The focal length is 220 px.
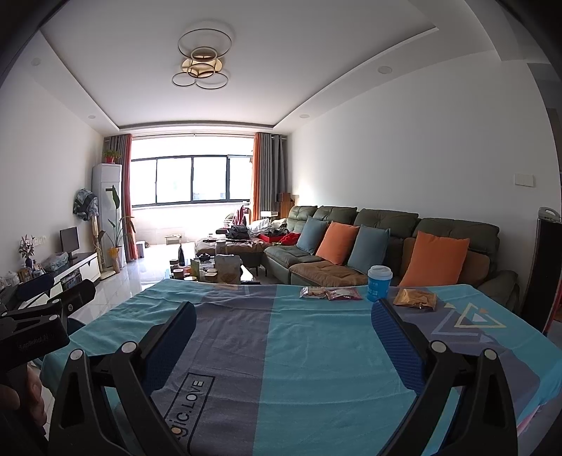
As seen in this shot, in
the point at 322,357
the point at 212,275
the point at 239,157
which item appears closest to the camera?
the point at 322,357

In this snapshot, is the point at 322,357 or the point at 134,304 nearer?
the point at 322,357

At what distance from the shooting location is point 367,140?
2152 millimetres

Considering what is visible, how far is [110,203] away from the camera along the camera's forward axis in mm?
2627

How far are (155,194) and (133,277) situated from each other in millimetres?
2842

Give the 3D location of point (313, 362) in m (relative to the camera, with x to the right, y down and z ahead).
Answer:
(0.045, 0.175, 0.278)

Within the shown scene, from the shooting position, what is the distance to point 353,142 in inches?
93.81

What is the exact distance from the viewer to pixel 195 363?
261mm

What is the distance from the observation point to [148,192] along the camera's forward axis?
448.3cm

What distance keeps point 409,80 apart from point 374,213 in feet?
4.903

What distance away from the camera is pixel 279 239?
2961mm

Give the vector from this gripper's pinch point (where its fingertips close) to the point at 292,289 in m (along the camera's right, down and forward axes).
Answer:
(0.023, 0.085, 0.417)

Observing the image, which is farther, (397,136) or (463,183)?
(397,136)

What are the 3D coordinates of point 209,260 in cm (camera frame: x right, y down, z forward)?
(-65.6, 15.6, 185.6)

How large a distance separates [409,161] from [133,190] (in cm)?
552.4

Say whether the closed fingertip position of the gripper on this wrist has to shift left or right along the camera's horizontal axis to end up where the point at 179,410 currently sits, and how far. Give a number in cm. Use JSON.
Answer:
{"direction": "left", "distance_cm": 11.9}

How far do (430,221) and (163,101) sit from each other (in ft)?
11.163

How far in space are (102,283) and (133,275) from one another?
54.4 centimetres

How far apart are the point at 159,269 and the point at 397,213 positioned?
3.267 meters

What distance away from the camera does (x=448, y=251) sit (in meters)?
1.035

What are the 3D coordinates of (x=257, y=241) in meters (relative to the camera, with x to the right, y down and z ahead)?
(-0.346, -0.012, 2.895)

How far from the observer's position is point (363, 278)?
1.518 meters

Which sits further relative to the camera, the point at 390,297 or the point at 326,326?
the point at 390,297

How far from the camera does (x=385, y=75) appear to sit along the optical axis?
157.3 centimetres

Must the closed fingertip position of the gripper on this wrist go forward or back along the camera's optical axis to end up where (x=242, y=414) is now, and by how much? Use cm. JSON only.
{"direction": "forward", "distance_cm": 5.1}

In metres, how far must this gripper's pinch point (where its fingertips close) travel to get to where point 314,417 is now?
0.167

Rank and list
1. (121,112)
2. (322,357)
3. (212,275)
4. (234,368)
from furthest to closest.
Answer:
(121,112)
(212,275)
(322,357)
(234,368)
